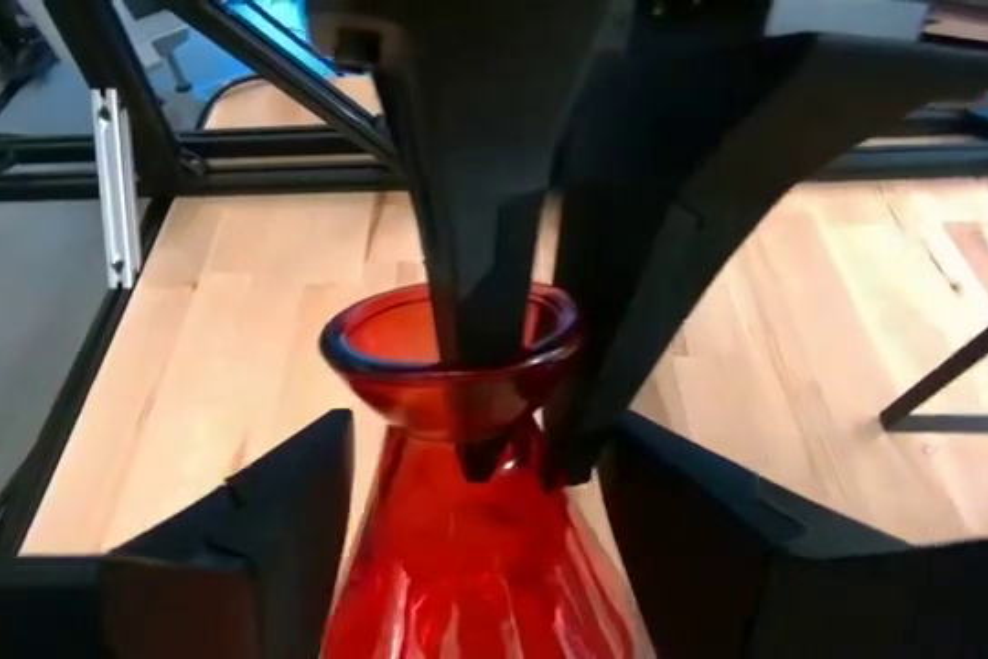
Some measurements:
TCP aim correction toward the red vase at <483, 577> (meters; use signs: + is right and up):
0.000, -0.018
depth to the red vase at <483, 577> (meters):
0.100
